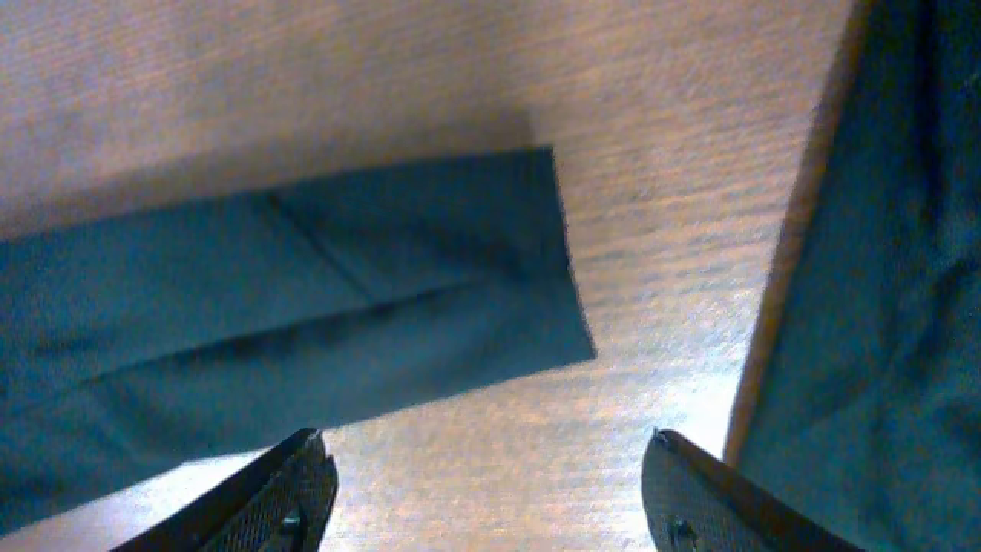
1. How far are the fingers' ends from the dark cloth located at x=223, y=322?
5.0 in
